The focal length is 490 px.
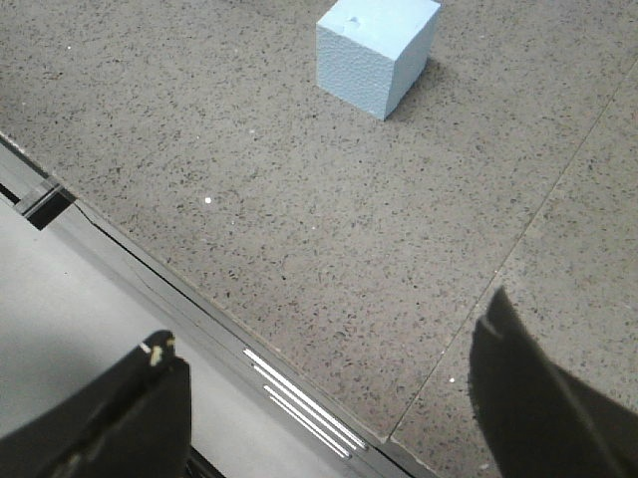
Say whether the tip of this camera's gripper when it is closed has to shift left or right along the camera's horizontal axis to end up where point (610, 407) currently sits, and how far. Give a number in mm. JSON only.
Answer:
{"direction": "right", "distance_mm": 43}

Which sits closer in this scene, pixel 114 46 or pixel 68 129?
pixel 68 129

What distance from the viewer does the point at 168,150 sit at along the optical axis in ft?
1.133

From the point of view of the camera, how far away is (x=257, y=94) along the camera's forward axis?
1.211 ft

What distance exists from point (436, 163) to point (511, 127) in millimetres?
66

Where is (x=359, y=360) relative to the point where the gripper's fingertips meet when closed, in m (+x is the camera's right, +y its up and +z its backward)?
(0.022, -0.044, -0.165)

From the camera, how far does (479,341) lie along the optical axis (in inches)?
4.24

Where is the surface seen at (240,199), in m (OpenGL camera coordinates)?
(-0.050, 0.019, -0.328)

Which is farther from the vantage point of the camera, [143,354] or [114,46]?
[114,46]

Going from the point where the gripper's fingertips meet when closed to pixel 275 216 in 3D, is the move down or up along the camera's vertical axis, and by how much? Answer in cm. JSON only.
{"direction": "up", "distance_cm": 3.9}

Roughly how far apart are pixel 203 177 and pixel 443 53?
212 mm

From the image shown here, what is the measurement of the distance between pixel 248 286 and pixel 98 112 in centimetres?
17.8

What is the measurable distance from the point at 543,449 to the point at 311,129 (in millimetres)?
296

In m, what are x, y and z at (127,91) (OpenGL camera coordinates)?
(-0.141, 0.102, -0.369)

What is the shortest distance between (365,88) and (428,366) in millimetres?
189

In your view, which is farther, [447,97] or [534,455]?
[447,97]

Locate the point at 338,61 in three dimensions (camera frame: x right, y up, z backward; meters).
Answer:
(0.015, 0.114, -0.337)

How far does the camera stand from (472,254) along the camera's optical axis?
312 mm

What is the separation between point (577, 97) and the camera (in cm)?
37.1

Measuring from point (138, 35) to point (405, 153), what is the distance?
0.234 m

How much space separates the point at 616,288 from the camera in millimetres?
303

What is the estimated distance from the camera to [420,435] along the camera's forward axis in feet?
0.865

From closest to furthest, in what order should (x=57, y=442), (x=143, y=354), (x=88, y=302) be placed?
(x=57, y=442) → (x=143, y=354) → (x=88, y=302)

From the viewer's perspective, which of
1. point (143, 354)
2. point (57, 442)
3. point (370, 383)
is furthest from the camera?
point (370, 383)

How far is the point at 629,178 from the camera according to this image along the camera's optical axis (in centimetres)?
33.8

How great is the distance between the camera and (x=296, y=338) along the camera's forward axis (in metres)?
0.287

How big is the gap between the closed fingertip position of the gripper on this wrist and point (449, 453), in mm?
181
